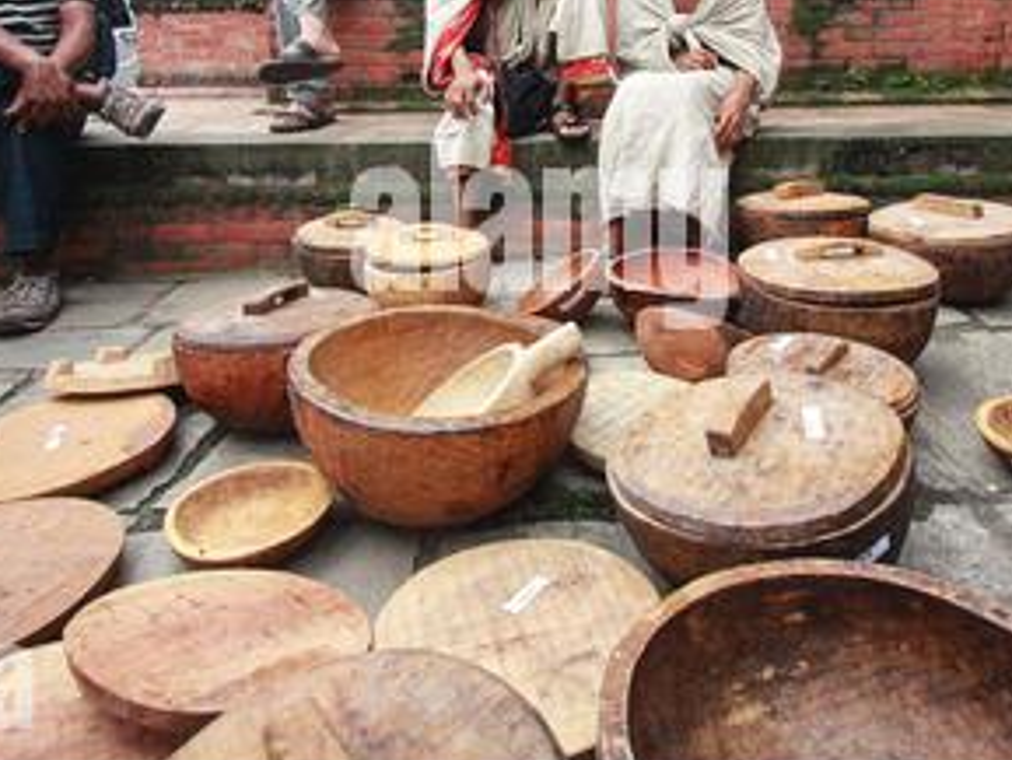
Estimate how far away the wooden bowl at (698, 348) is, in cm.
202.0
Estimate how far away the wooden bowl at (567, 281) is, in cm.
243.6
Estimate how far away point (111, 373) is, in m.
2.072
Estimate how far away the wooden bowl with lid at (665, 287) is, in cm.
237.3
